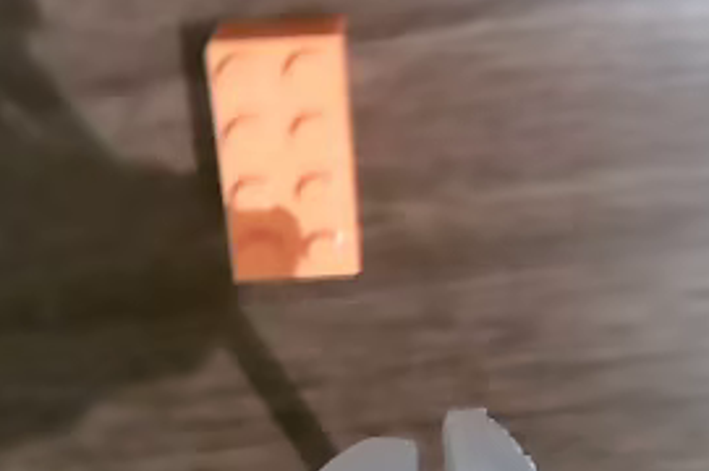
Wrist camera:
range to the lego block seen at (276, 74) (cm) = 11
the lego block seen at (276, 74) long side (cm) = 3
